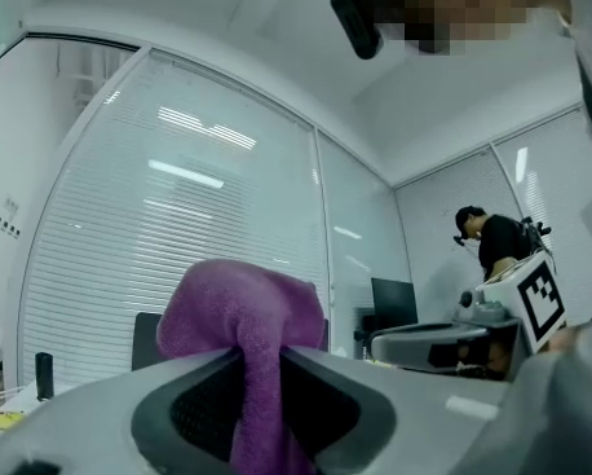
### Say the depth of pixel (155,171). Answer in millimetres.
598mm

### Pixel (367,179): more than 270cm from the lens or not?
no

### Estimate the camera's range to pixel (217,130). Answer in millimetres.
856mm

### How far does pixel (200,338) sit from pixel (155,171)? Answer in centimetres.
74.4cm

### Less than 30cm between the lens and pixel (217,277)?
yes

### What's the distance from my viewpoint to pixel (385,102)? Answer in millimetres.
2290mm

